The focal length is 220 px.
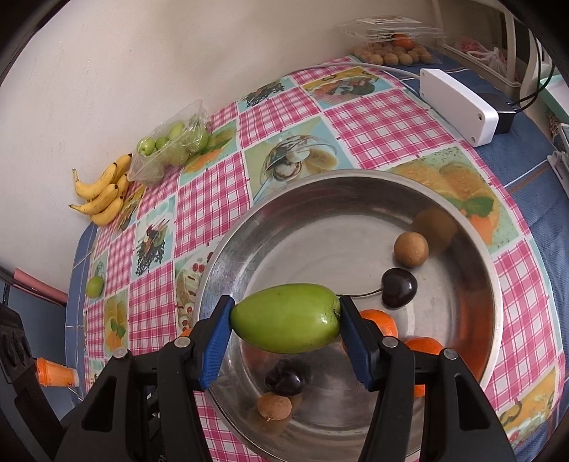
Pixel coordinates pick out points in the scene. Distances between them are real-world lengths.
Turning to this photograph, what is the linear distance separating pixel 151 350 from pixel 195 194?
0.22 meters

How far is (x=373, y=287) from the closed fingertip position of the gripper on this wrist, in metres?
0.07

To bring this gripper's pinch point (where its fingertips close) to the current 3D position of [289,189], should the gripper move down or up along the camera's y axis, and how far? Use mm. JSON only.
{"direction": "up", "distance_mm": 81}

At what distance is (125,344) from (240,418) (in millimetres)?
239

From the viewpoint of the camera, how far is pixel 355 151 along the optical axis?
204mm

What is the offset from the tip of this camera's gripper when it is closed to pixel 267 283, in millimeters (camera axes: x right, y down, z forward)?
(-15, -3, 57)

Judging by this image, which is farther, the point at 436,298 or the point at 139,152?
the point at 139,152

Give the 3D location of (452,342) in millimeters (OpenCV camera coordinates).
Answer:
(117, 68, 106)

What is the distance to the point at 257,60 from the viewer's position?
0.30 metres

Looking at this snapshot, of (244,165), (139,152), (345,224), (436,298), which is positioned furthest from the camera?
(139,152)

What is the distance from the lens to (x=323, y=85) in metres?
0.28

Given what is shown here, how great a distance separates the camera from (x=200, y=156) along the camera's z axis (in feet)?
1.05

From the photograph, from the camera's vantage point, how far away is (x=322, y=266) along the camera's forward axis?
0.17m

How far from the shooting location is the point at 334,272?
16.8 cm

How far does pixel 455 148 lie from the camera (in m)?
0.16

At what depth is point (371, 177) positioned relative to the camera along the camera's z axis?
0.15m

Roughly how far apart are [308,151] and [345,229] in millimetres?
109

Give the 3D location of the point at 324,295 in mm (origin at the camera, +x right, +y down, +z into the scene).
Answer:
(20, 25, 102)

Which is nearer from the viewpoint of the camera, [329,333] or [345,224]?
[329,333]

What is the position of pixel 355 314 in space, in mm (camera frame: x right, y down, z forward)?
(33, 32, 93)

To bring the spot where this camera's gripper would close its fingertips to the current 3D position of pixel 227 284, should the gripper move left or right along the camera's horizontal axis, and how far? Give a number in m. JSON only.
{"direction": "left", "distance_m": 0.050}

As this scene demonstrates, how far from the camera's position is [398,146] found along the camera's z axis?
18.5 centimetres

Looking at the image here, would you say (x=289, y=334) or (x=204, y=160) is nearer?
(x=289, y=334)

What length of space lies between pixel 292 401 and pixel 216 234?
18.5 cm

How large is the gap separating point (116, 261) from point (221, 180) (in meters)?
0.28

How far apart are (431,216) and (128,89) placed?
0.54 meters

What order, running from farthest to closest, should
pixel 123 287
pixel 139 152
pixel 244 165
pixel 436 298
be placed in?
1. pixel 139 152
2. pixel 123 287
3. pixel 244 165
4. pixel 436 298
